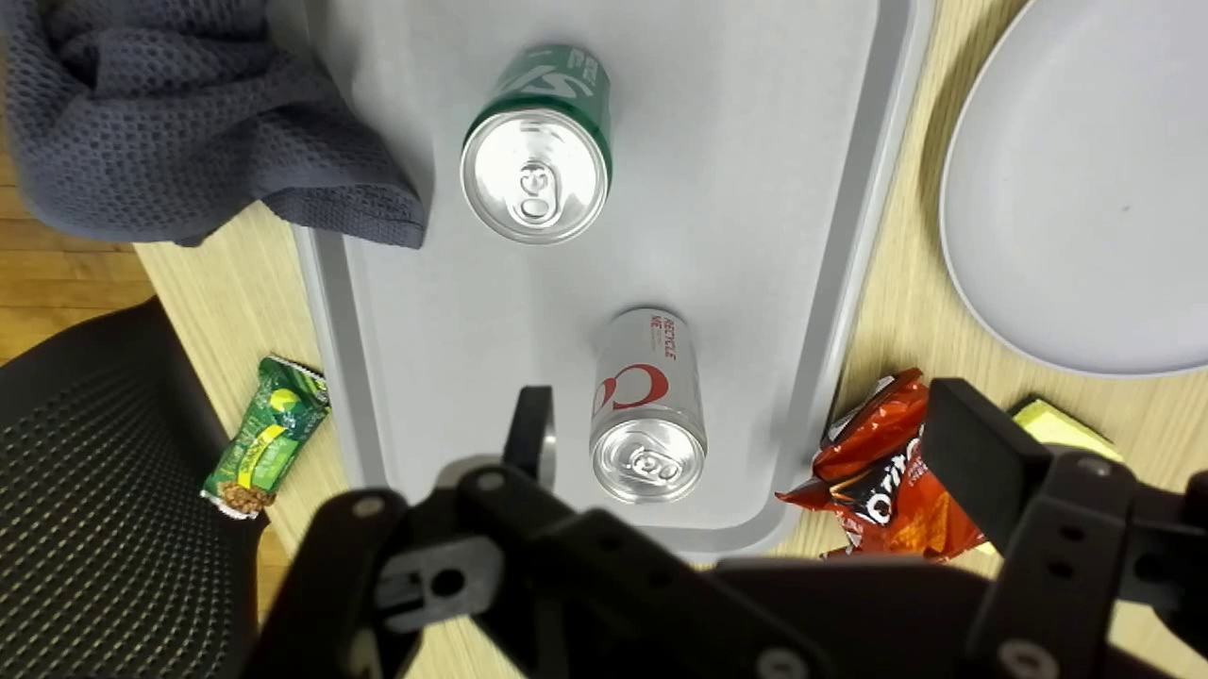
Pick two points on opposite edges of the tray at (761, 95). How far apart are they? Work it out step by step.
Physical size ≈ 30.3 cm
Edge pixels: (306, 280), (862, 280)
Apparent size = 862 − 306 = 556 px
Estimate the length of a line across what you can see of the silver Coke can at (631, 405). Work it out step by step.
Physical size ≈ 5.2 cm
Edge pixels: (593, 405), (700, 405)
Apparent size = 700 − 593 = 107 px
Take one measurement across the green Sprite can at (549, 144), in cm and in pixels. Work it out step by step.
Physical size ≈ 5.2 cm
Edge pixels: (463, 144), (609, 144)
Apparent size = 609 − 463 = 146 px
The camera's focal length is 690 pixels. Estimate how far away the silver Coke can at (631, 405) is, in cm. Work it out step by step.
Depth = focal length × physical size / apparent size = 690 × 5.2 / 107 = 33.5 cm
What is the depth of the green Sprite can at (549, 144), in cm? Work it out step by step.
Depth = focal length × physical size / apparent size = 690 × 5.2 / 146 = 24.6 cm
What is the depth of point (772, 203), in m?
0.364
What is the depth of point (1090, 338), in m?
0.397
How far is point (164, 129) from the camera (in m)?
0.263
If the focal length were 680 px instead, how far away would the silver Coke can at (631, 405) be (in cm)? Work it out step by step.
Depth = focal length × physical size / apparent size = 680 × 5.2 / 107 = 33.0 cm
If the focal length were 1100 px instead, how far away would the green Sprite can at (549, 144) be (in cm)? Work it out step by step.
Depth = focal length × physical size / apparent size = 1100 × 5.2 / 146 = 39.2 cm
